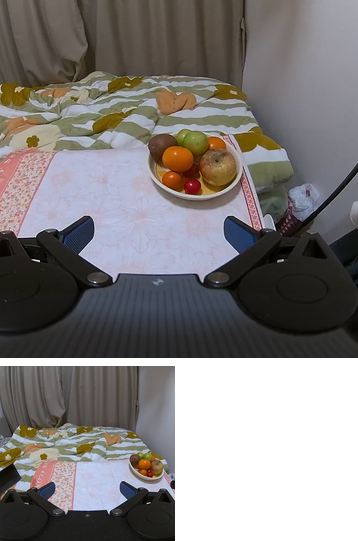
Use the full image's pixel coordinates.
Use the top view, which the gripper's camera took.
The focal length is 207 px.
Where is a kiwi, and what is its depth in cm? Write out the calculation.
Location: (161, 146)
Edge pixels: (150, 153), (172, 135)
Apparent span = sqrt((172 - 150)**2 + (153 - 135)**2) = 28 px
Real span ~ 5.8 cm
Depth = focal length * real span / apparent span = 207 * 5.8 / 28 = 42.9 cm
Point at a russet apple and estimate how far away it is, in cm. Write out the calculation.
Location: (218, 167)
Edge pixels: (210, 148), (225, 184)
Apparent span = sqrt((225 - 210)**2 + (184 - 148)**2) = 39 px
Real span ~ 7.4 cm
Depth = focal length * real span / apparent span = 207 * 7.4 / 39 = 39.3 cm
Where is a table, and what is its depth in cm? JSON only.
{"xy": [113, 192], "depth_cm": 40.5}
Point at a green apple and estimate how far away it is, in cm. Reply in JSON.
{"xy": [195, 142], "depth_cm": 39.1}
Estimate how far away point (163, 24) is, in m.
1.149
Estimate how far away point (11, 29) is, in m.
0.977
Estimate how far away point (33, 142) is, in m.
0.823
